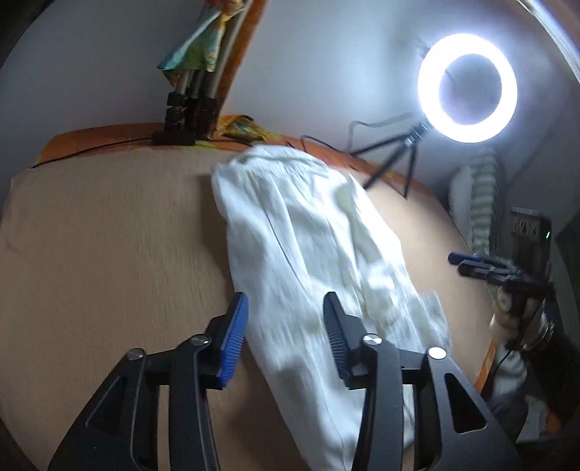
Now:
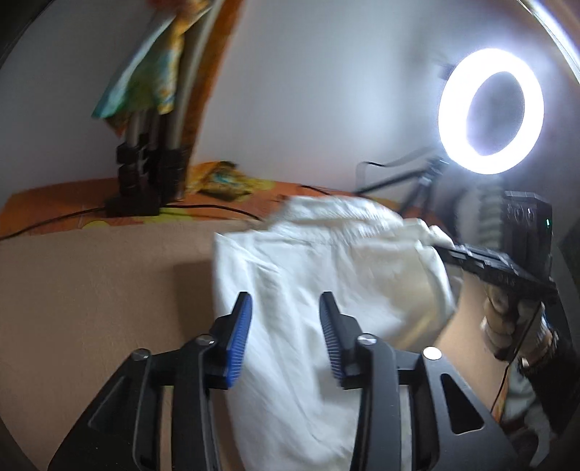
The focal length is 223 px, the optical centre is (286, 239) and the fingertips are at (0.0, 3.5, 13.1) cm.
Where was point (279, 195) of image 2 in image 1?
[285, 143]
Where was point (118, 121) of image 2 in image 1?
[173, 75]
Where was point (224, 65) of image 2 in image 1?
[248, 45]
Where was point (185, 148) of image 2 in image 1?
[219, 99]
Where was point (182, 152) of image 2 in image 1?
[217, 100]
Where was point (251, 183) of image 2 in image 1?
[263, 133]
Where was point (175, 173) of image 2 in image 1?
[210, 115]
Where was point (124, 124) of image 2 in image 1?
[177, 77]
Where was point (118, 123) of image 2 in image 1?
[173, 76]
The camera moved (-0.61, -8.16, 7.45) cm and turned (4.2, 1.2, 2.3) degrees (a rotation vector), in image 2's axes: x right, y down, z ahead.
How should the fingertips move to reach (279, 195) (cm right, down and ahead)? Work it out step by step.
Match in image 1: (285, 143)
Lens distortion: too large to triangulate
Depth: about 32.2 cm
Right of the camera = (x - centre x) * depth / focal length = (279 - 286) * 32.2 / 223 = -1.0 cm
Down from the camera = (y - centre y) * depth / focal length = (195 - 239) * 32.2 / 223 = -6.4 cm
Offset = (right, down, depth) - fingertips = (-1.0, -6.4, 32.2) - (0.0, 3.5, 13.1) = (-1.0, -9.9, 19.1) cm
Between the fingers? no
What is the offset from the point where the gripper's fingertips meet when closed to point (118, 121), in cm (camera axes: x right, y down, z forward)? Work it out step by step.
Match in image 1: (173, 75)
Lens distortion: too large to triangulate
Depth: about 12.9 cm
Right of the camera: about -14.4 cm
Down from the camera: about -10.1 cm
Offset = (right, down, depth) - fingertips = (-14.4, -10.1, 12.9) - (0.0, 3.5, 13.1) = (-14.4, -13.6, -0.2) cm
Between the fingers? no
